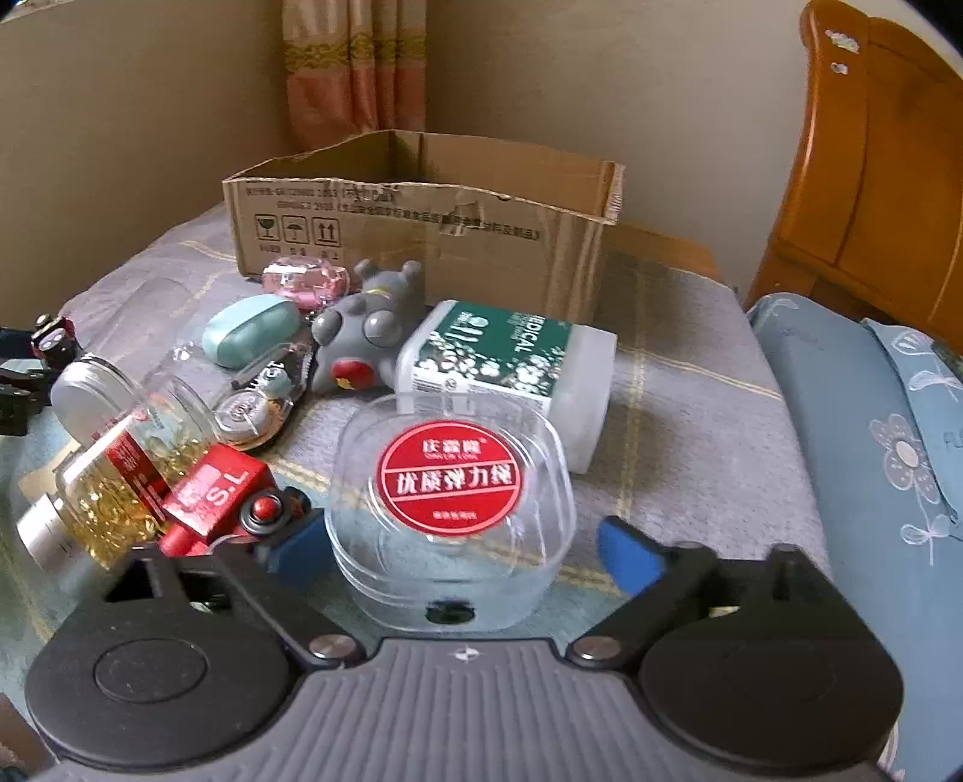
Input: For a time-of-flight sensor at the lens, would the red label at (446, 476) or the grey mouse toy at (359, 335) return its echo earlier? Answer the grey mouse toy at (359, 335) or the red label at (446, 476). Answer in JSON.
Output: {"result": "the red label"}
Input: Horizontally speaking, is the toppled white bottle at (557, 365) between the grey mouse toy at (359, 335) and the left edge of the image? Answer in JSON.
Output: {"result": "no"}
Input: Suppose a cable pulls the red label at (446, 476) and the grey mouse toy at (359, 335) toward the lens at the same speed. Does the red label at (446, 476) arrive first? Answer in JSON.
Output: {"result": "yes"}
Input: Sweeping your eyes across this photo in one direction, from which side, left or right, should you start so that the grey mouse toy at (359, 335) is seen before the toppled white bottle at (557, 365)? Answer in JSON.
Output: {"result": "left"}
